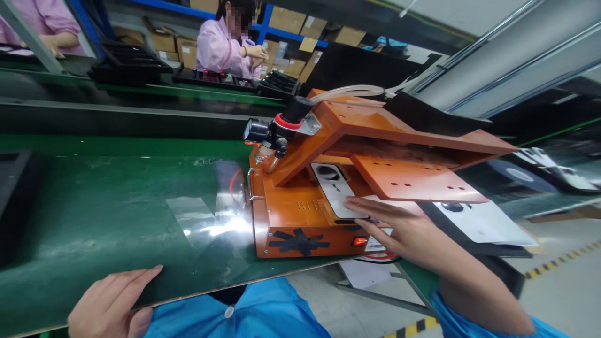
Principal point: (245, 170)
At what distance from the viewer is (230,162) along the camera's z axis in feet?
1.54

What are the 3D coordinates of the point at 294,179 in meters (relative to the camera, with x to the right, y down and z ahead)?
(0.108, 0.025, 0.333)

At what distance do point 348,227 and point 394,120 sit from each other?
0.786 ft

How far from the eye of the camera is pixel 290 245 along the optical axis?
0.26 meters

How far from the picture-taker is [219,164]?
0.45 m

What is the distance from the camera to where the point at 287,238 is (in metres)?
0.26

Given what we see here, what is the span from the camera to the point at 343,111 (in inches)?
6.90

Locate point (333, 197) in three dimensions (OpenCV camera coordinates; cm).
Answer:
(17.8, 7.2, 30.5)

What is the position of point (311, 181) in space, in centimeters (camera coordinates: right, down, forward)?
(14.9, 3.2, 33.8)

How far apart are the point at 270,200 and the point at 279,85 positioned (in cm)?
101.3

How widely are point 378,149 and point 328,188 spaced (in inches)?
5.45

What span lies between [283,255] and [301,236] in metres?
0.06

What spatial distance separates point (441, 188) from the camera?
7.50 inches

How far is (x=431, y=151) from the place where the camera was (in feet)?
0.85

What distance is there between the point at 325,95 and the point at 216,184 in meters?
0.33

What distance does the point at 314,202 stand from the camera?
300mm

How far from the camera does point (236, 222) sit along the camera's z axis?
342mm

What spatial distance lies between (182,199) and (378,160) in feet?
1.24
